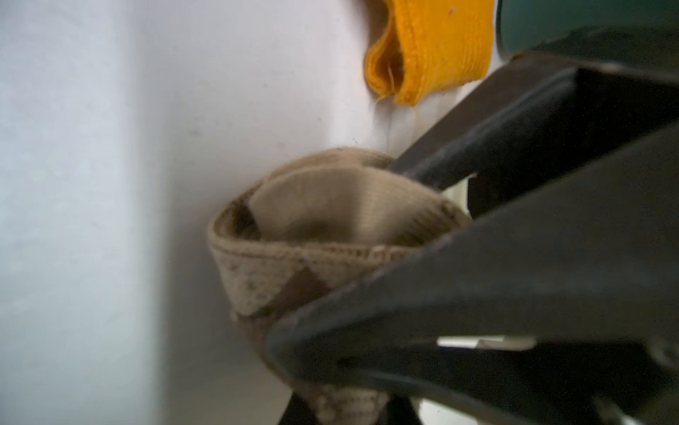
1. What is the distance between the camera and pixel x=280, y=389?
about 95 mm
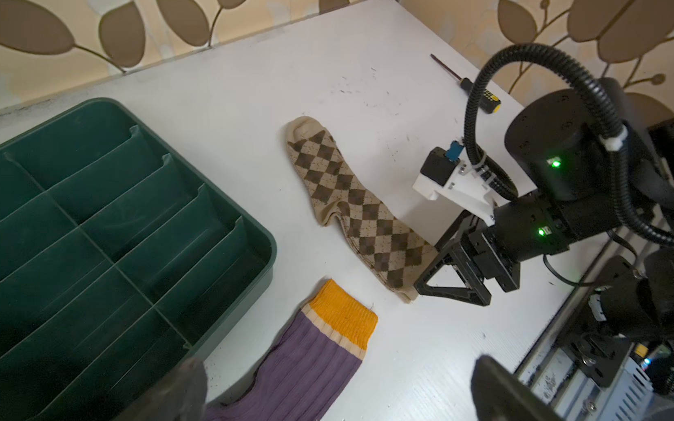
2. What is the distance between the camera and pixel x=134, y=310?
about 316 mm
